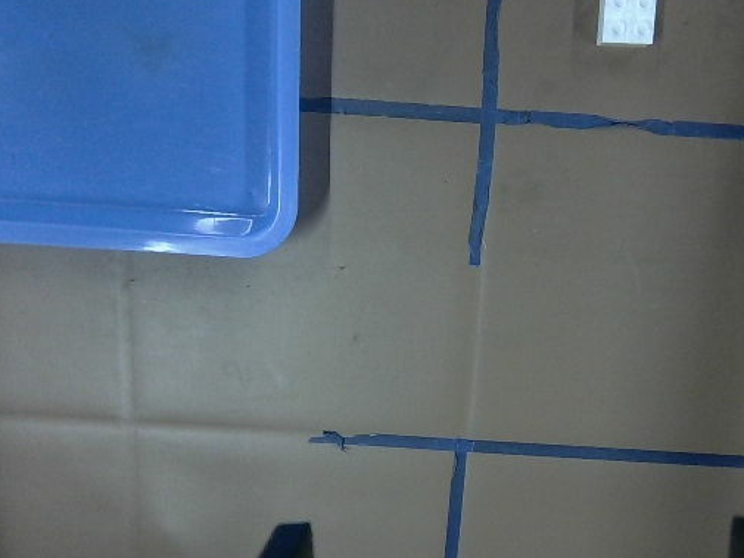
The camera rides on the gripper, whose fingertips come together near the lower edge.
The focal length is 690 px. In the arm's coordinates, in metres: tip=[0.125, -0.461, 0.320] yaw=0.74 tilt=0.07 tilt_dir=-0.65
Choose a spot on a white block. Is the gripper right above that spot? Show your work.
White block: pixel (626, 9)
Spot straight below the gripper: (479, 289)
Offset right in the picture ≈ 0.093 m
Offset up in the picture ≈ 0.179 m
Picture right, in the arm's axes = (cos(yaw), sin(yaw)) = (cos(0.74), sin(0.74)) = (0.738, 0.674)
Picture up, in the arm's axes = (-sin(yaw), cos(yaw)) = (-0.674, 0.738)
Move = offset right · picture right + offset up · picture up = 0.093 · (0.738, 0.674) + 0.179 · (-0.674, 0.738) = (-0.052, 0.195) m
Target = tip + move = (0.125, -0.461) + (-0.052, 0.195) = (0.073, -0.266) m
Length of the move = √((-0.052)² + 0.195²) = 0.202 m
Lined up (within 0.02 m)? 0.202 ≥ 0.02, so no
